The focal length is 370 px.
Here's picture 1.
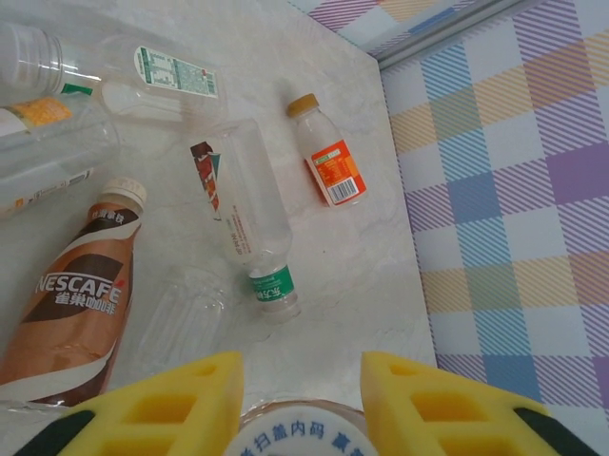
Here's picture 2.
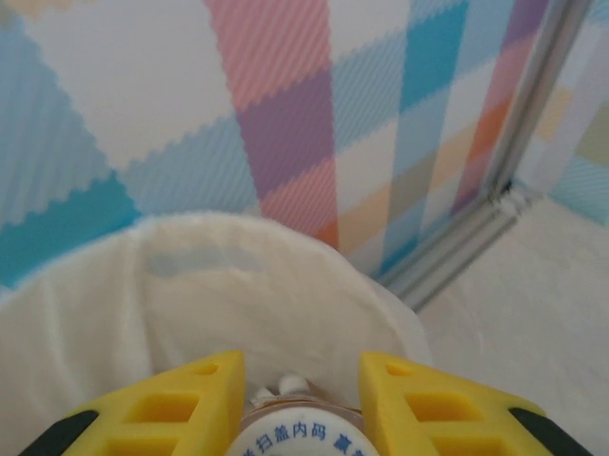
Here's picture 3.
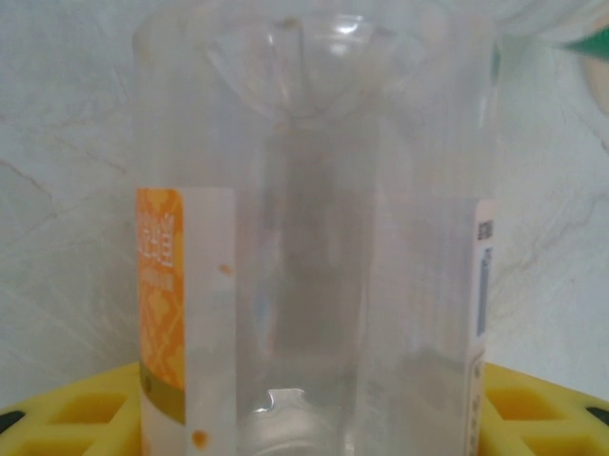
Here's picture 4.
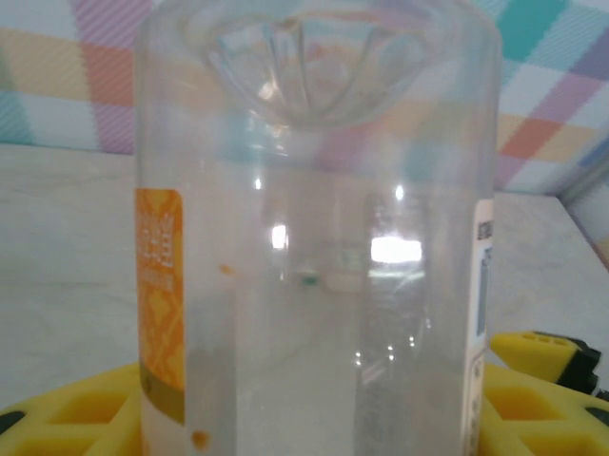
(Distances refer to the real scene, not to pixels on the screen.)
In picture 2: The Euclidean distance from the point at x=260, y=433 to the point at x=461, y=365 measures 45 cm.
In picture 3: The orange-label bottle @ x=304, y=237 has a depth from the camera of 10 cm.
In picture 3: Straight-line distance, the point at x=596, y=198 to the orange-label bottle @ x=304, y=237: 10 cm.
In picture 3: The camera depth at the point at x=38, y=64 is 8 cm.
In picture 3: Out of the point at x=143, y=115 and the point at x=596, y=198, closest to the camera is the point at x=143, y=115.
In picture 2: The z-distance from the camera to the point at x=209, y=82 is 22 cm.
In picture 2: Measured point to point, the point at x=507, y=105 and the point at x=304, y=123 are 40 cm apart.
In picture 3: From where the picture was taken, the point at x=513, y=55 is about 11 cm away.
